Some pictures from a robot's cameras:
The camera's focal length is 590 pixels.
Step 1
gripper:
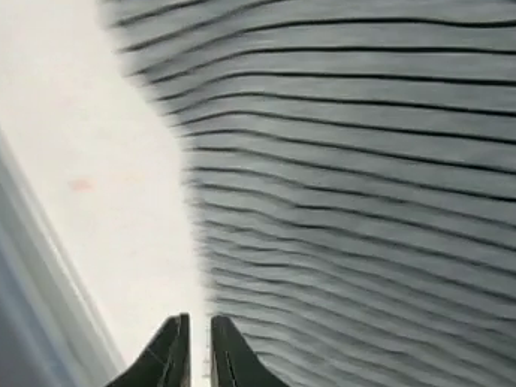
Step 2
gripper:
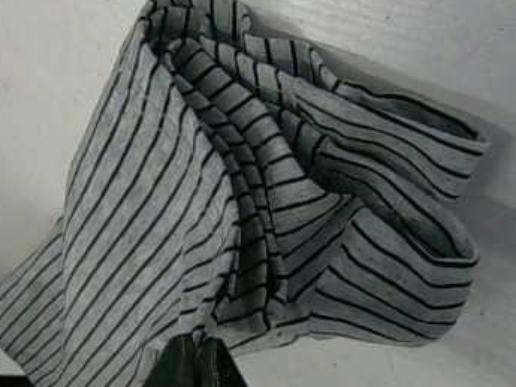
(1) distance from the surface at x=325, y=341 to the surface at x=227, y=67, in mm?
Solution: 104
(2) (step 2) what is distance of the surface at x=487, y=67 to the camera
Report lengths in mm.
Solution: 132
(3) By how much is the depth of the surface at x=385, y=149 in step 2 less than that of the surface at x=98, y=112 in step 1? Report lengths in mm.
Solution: 74
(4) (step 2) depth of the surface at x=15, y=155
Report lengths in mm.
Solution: 259
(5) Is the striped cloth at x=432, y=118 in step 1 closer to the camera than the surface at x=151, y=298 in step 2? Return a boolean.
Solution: true
